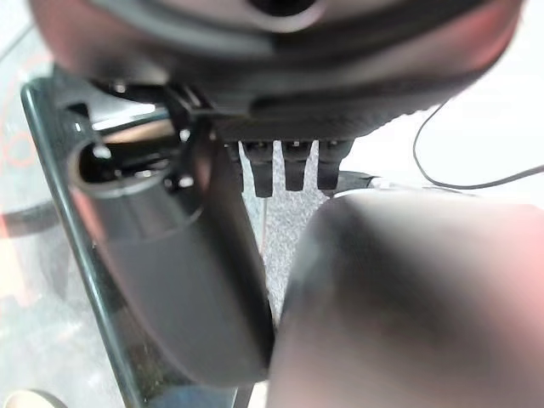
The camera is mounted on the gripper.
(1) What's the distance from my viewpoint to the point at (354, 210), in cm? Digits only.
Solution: 11.8
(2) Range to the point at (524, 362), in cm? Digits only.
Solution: 9.4
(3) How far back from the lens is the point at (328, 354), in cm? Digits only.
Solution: 7.4
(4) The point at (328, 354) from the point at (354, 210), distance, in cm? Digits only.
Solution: 6.5
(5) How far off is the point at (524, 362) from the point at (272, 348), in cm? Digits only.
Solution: 9.7
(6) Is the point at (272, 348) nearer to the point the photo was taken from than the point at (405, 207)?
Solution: yes
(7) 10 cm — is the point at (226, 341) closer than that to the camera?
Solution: yes
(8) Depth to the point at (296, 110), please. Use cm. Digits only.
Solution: 5.5
